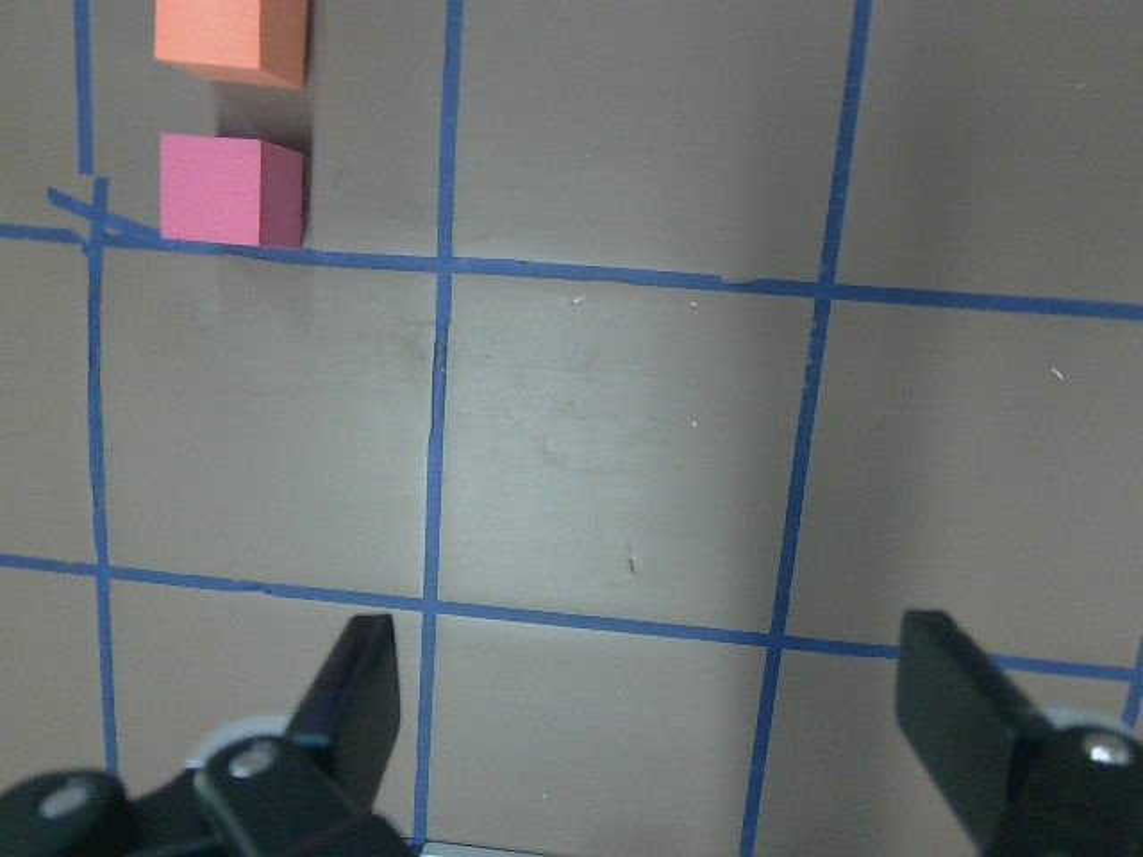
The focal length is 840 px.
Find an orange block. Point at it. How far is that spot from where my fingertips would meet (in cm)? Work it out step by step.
Where the fingertips would meet: at (646, 628), depth ≈ 15.9 cm
Orange block: at (220, 40), depth ≈ 46.1 cm
Forward = object depth - fingertip depth = 46.1 - 15.9 = 30.2 cm
Right of the fingertips ≈ -21.4 cm
Down from the fingertips ≈ -25.3 cm
Total distance = sqrt(forward^2 + right^2 + down^2) = sqrt(30.2^2 + (-21.4)^2 + (-25.3)^2) = 44.8 cm
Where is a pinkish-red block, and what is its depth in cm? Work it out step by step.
Location: (227, 191)
Opposite edges: (228, 242), (235, 138)
Apparent size = sqrt((235 - 228)^2 + (242 - 138)^2) = 104 px
True size ≈ 5.8 cm
Depth = focal length * true size / apparent size = 840 * 5.8 / 104 = 46.8 cm
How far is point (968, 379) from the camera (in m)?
0.523
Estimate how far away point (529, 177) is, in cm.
52.1
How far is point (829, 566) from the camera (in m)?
0.556
